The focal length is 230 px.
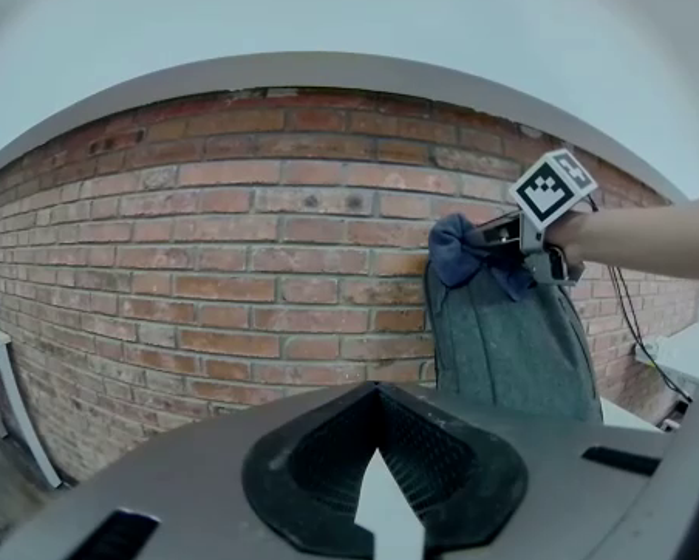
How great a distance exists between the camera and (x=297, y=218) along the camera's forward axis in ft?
1.432

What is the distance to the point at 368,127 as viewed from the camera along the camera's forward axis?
42.1 centimetres

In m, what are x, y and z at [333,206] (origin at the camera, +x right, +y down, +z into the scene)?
(-0.032, -0.142, 0.436)

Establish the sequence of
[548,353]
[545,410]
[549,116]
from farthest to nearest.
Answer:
[549,116] > [548,353] > [545,410]

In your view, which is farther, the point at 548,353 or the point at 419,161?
the point at 419,161

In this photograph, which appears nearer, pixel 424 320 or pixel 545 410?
pixel 545 410

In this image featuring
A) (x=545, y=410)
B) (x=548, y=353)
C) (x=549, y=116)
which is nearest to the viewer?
(x=545, y=410)

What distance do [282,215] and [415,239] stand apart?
0.874ft

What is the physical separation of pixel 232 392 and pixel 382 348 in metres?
0.343

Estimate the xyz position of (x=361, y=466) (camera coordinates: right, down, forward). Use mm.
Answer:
(4, 91, 97)

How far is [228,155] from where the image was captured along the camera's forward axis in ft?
1.371

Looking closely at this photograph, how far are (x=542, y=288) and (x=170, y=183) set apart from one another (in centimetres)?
74.4

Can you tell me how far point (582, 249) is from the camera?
0.656 feet

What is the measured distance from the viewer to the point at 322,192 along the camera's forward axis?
0.433m

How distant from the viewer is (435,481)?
6.7 centimetres

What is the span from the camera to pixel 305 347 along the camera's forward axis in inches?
18.11

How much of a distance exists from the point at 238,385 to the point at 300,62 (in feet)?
2.082

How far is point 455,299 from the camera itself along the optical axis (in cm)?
31.6

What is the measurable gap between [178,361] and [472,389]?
574 mm

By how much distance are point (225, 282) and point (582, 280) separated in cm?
89.8

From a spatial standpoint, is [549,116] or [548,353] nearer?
[548,353]

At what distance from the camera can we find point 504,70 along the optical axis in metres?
0.275

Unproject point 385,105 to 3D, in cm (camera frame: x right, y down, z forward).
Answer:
(7.2, -36.8, 41.5)
